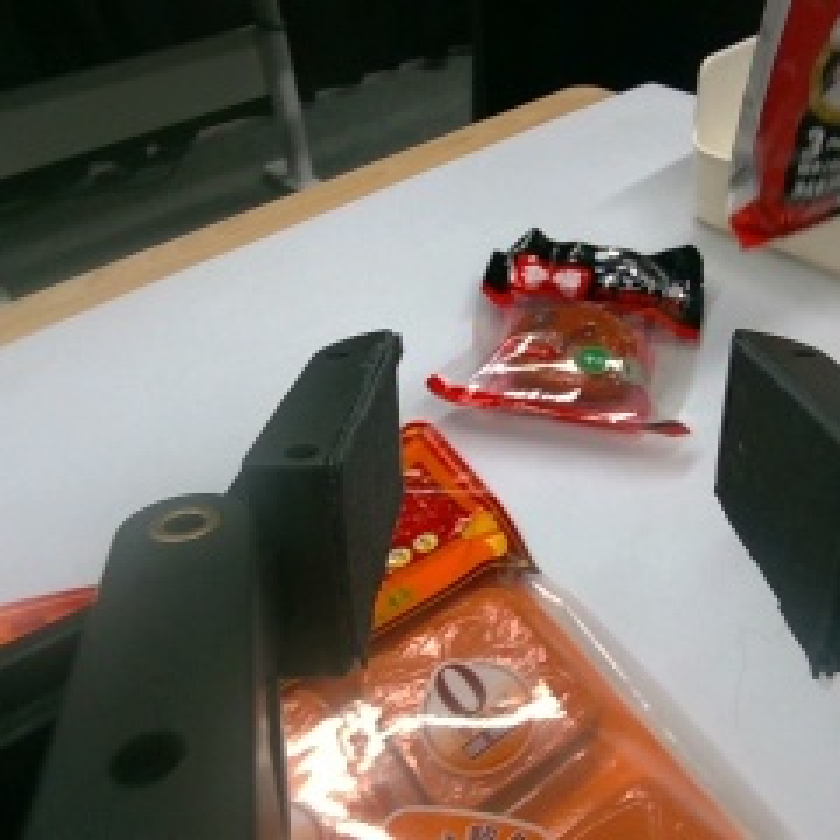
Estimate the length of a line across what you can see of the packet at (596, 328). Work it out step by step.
True span ≈ 11.3 cm
Opposite edges: (481, 311), (696, 344)
Span in pixels = √((696 − 481)² + (344 − 311)²) = 218 px
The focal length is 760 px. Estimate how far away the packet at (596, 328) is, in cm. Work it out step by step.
Depth = focal length × true span ÷ span in pixels = 760 × 11.3 ÷ 218 = 39.4 cm
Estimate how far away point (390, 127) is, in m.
2.273
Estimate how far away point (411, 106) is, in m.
2.399
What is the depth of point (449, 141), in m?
0.620
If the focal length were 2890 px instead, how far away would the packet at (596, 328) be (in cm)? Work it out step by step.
Depth = focal length × true span ÷ span in pixels = 2890 × 11.3 ÷ 218 = 149.8 cm
